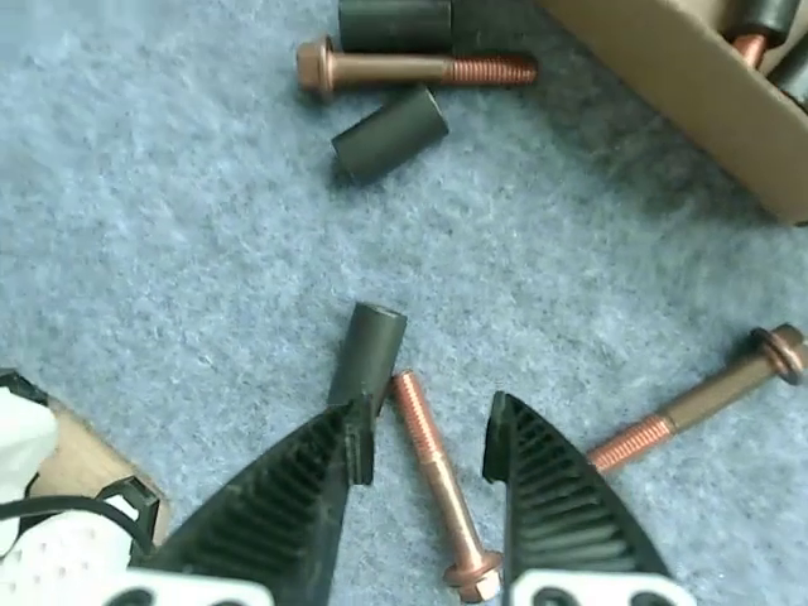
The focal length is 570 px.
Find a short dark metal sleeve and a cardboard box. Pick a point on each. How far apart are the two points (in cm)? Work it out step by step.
Short dark metal sleeve: at (374, 25), depth ≈ 17.2 cm
Cardboard box: at (665, 47), depth ≈ 14.8 cm
Difference in the image plane ≈ 7.9 cm
Depth difference = 17.2 - 14.8 = 2.4 cm
Total distance = √(difference in the image plane² + depth difference²) = √(7.9² + 2.4²) = 8.3 cm
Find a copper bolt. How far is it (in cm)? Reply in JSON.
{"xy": [472, 573], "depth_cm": 17.9}
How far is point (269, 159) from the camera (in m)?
0.191
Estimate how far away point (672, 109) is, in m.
0.173
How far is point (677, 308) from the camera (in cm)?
18.4
